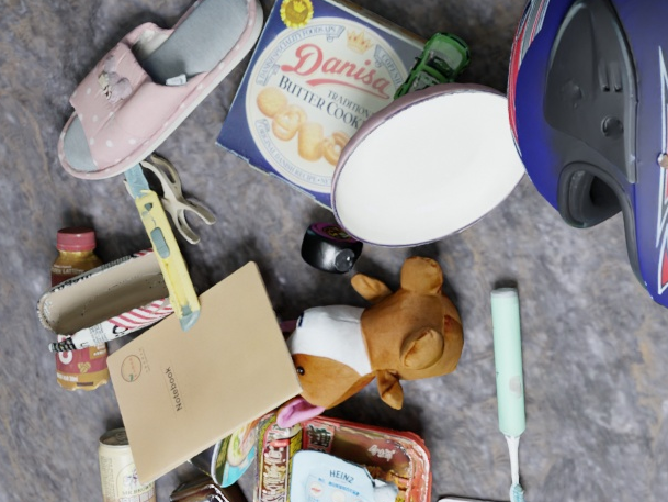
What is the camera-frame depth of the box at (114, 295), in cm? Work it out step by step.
Edges: (41, 323), (165, 276)
Real size parallel to the image plane ≈ 13.9 cm
Apparent size = √((165 - 41)² + (323 - 276)²) = 133 px
Focal length ≈ 1010 px
Depth = focal length · real size / apparent size = 1010 · 13.9 / 133 = 105.6 cm
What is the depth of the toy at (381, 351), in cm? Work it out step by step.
Edges: (286, 341), (463, 341)
Real size parallel to the image plane ≈ 17.1 cm
Apparent size = 463 - 286 = 177 px
Depth = focal length · real size / apparent size = 1010 · 17.1 / 177 = 97.6 cm
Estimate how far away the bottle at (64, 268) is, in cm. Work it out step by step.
Edges: (77, 227), (81, 390)
Real size parallel to the image plane ≈ 17.9 cm
Apparent size = √((81 - 77)² + (390 - 227)²) = 163 px
Depth = focal length · real size / apparent size = 1010 · 17.9 / 163 = 110.9 cm
